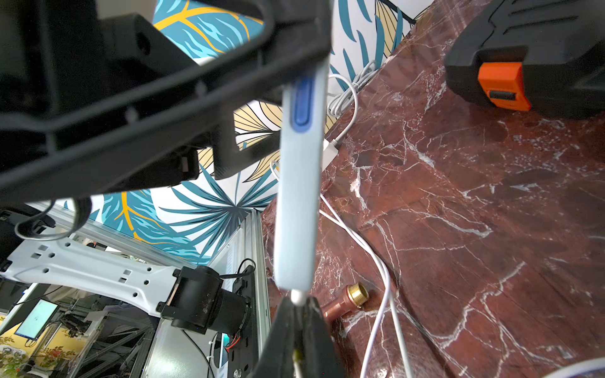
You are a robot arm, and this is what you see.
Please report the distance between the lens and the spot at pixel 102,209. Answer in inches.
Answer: 22.9 in or so.
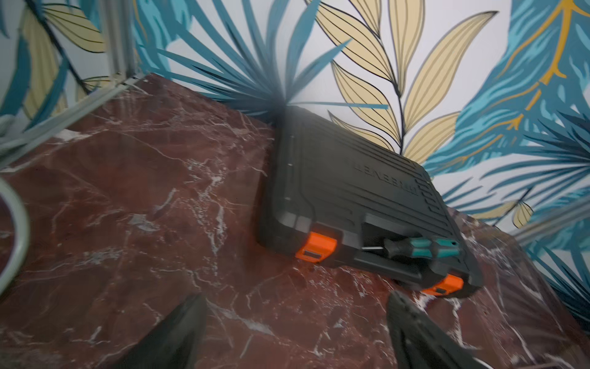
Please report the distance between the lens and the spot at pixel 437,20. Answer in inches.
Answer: 13.8 in or so.
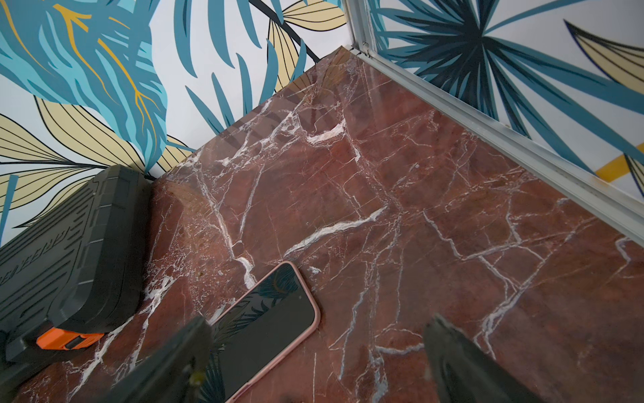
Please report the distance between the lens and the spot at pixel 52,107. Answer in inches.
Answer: 14.7 in or so.
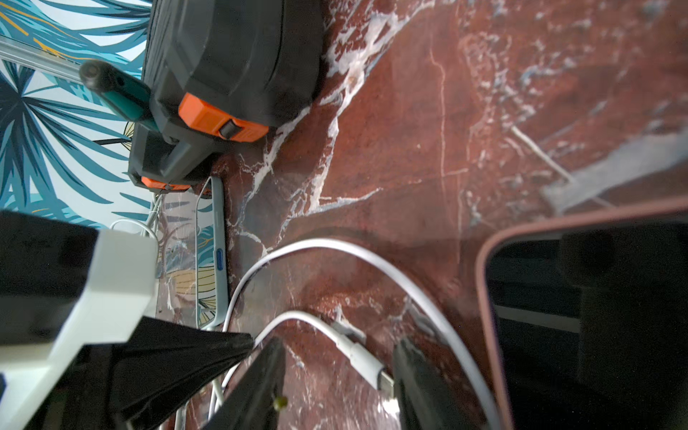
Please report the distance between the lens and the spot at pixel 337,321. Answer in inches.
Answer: 5.0 in or so.
